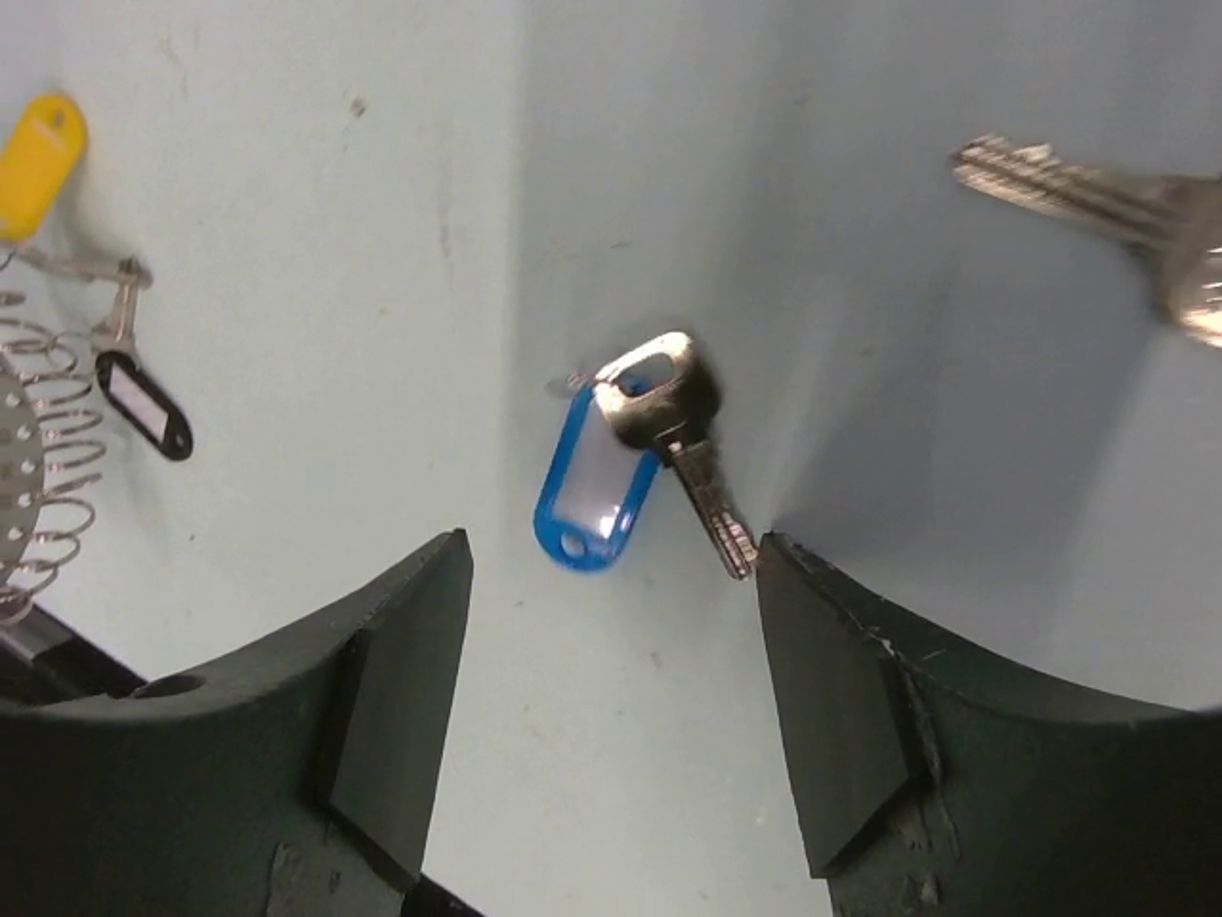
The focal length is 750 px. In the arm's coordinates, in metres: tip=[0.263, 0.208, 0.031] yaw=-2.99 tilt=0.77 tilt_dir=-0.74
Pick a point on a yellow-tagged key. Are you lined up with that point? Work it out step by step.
Yellow-tagged key: at (44, 148)
Going straight down, the gripper lands at: (655, 519)
Offset right in the image ≈ -0.201 m
Offset up in the image ≈ 0.086 m
Image right, in the arm's axes = (cos(yaw), sin(yaw)) = (cos(-2.99), sin(-2.99)) = (-0.989, -0.151)
Image up, in the arm's axes = (-sin(yaw), cos(yaw)) = (0.151, -0.989)
Move = offset right × image right + offset up × image up = -0.201 × (-0.989, -0.151) + 0.086 × (0.151, -0.989) = (0.212, -0.055) m
New position = tip + move = (0.263, 0.208) + (0.212, -0.055) = (0.475, 0.153) m
Length of the move = √(0.212² + (-0.055)²) = 0.219 m
Lined up (within 0.02 m)? 0.219 ≥ 0.02, so no
